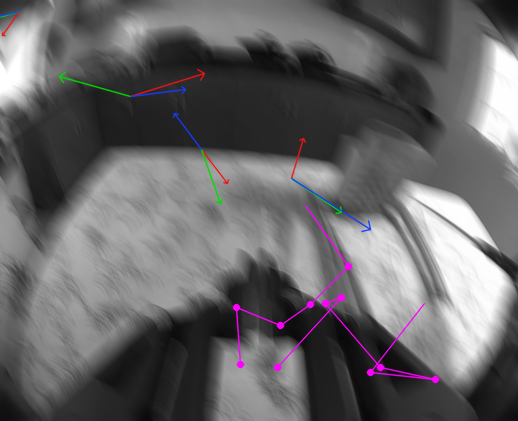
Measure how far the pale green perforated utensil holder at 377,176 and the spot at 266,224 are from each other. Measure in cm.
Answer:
About 16.5cm.
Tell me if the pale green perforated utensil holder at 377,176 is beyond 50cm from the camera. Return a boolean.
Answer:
False
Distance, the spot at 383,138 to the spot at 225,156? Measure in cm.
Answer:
About 27.1cm.
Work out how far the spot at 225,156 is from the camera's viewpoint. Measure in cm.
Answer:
About 36.2cm.
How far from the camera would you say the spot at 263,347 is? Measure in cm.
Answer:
About 14.8cm.
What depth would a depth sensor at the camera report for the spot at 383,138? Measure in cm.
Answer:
About 19.1cm.
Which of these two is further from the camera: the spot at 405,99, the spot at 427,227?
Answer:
The spot at 405,99.
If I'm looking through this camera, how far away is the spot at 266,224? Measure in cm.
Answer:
About 26.0cm.
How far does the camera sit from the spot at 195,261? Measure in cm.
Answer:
About 20.4cm.
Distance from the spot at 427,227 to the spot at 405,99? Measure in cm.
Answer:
About 184.1cm.
